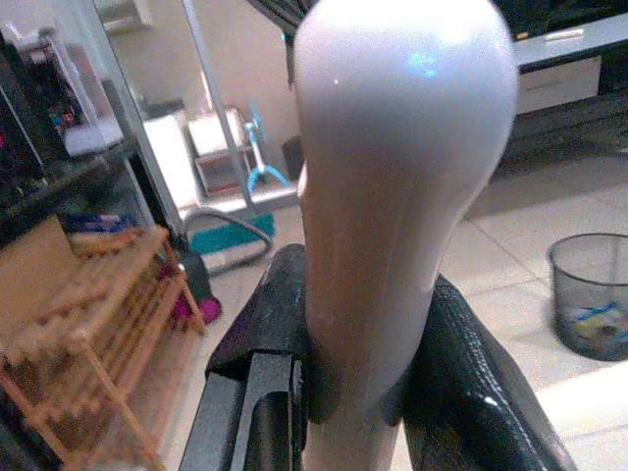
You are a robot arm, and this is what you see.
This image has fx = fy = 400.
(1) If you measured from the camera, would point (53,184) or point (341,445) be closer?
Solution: Pretty sure it's point (341,445).
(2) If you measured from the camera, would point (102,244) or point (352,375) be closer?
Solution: Pretty sure it's point (352,375).
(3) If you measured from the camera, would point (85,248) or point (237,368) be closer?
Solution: Pretty sure it's point (237,368).
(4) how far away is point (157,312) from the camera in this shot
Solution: Roughly 111.0 centimeters.
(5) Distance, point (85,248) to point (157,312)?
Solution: That's roughly 27.7 centimeters.
